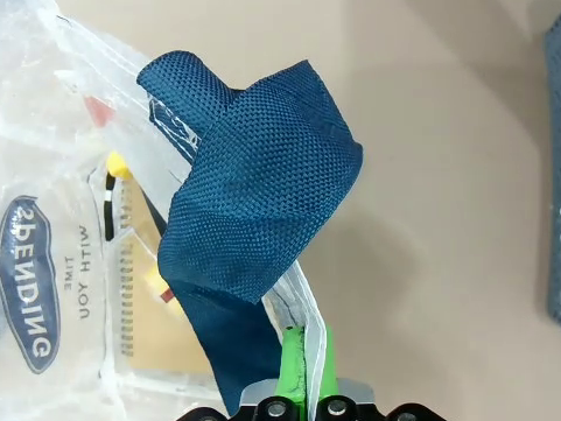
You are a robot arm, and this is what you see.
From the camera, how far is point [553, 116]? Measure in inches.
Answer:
12.3 inches
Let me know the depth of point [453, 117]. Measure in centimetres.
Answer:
34.0 centimetres
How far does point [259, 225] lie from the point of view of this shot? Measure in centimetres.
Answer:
11.8 centimetres
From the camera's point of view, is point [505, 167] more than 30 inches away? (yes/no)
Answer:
no
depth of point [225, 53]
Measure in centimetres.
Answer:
38.5 centimetres
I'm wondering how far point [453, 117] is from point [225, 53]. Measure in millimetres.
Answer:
216 millimetres
